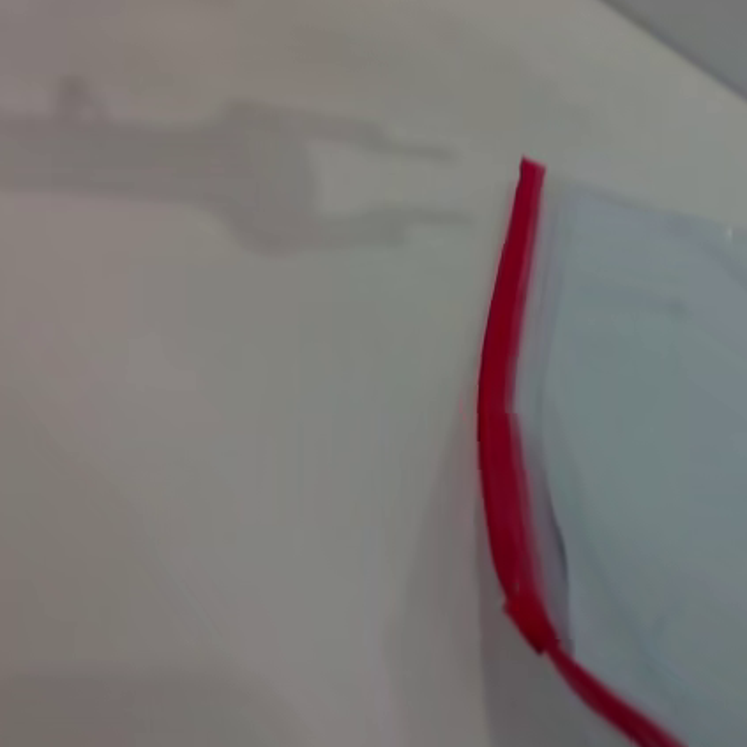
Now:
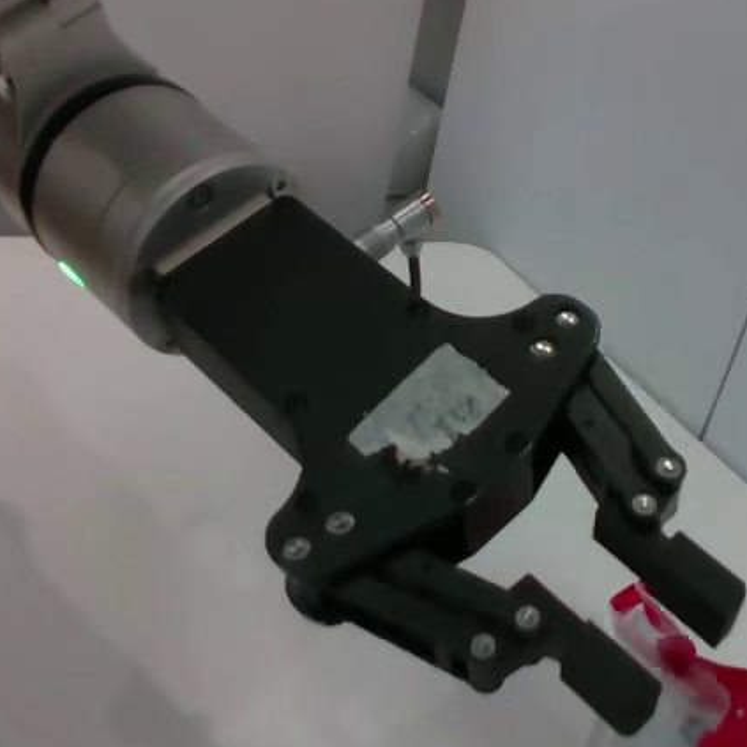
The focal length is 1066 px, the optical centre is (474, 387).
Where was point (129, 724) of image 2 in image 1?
out of view
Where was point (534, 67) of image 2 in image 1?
out of view
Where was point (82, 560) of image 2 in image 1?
out of view
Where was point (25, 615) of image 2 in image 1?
out of view
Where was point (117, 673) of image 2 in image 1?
out of view
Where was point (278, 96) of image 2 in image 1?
out of view
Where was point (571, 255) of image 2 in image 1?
out of view
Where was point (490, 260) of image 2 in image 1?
out of view
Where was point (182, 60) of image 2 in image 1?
out of view
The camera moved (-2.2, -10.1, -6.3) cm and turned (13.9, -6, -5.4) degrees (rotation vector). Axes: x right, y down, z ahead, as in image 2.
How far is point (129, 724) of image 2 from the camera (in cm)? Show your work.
In image 1: out of view, so can't triangulate
Depth ≈ 37.7 cm
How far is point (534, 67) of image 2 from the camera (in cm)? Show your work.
In image 1: out of view, so can't triangulate
Depth ≈ 74.9 cm
